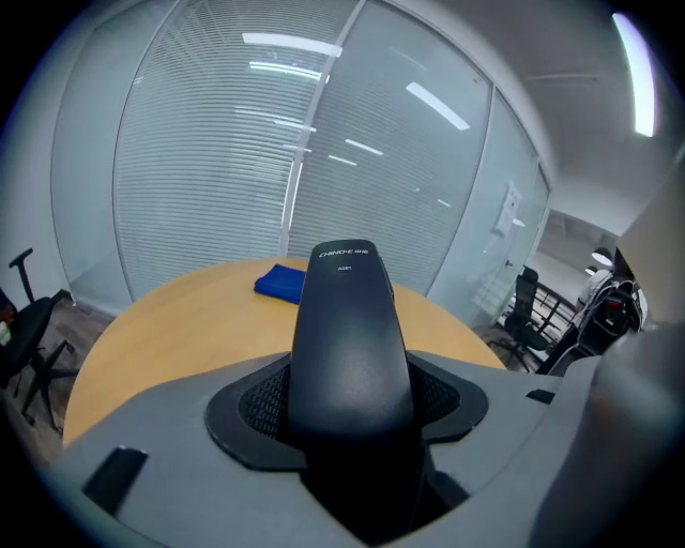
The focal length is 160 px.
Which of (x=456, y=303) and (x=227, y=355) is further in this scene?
(x=456, y=303)

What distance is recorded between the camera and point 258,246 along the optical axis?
0.71 m

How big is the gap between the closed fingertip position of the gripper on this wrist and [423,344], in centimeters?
34.7

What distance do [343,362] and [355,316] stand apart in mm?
25

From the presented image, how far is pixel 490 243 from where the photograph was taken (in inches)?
44.90

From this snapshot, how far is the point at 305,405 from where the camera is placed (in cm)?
6.8

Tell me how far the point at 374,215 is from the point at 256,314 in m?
0.69

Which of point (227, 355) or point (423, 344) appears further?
point (423, 344)

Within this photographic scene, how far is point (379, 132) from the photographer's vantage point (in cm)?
59.3

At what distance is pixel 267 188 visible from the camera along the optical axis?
0.61 metres

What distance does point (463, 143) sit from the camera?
682 mm

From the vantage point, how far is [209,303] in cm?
30.3

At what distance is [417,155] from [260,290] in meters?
0.93

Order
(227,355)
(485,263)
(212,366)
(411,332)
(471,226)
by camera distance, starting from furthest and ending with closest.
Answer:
(485,263), (471,226), (411,332), (227,355), (212,366)

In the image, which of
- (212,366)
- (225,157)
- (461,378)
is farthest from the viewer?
(225,157)

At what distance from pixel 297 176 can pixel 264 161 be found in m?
0.15

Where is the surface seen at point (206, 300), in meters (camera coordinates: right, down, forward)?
(-0.320, 0.064, 0.309)

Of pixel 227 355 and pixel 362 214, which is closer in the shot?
pixel 227 355

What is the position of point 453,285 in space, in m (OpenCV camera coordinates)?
(0.947, 0.107, 1.233)

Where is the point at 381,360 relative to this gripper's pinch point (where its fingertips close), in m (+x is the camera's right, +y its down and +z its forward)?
(0.011, -0.009, -0.035)

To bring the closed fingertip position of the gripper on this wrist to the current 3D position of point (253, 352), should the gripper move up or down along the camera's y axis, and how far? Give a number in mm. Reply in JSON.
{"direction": "down", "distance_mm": 86}

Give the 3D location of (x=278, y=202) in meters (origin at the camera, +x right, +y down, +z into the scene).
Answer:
(-0.281, -0.307, 0.646)

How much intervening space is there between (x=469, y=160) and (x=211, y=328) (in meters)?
1.42

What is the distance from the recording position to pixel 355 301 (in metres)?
0.09

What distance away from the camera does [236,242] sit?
66.9 cm

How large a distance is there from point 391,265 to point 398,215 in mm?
300

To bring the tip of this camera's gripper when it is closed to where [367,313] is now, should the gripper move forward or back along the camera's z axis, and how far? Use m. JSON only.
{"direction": "back", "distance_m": 0.023}
